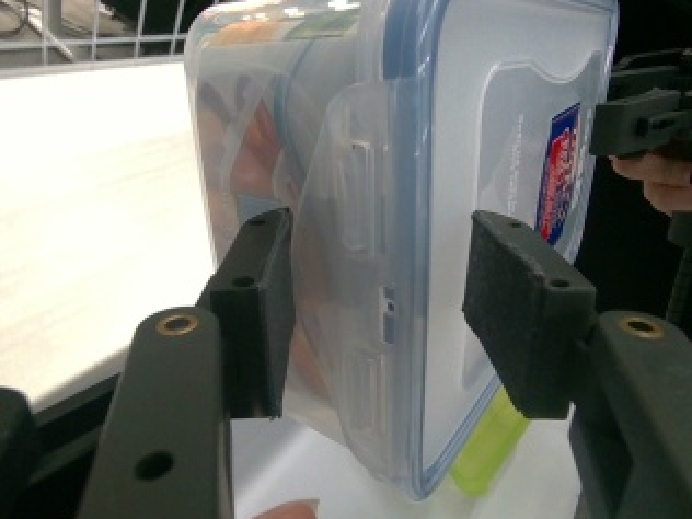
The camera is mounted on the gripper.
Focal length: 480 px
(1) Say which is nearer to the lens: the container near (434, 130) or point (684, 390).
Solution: The closer one is point (684, 390).
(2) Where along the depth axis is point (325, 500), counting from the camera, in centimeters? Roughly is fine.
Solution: Point (325, 500) sits about 35 cm away.
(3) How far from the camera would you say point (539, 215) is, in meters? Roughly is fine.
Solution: The camera is 0.20 m from point (539, 215).
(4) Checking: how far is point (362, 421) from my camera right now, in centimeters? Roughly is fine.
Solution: Around 16 cm.
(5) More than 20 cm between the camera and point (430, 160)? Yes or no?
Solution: No.
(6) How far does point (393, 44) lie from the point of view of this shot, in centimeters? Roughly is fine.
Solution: It's 9 cm away.
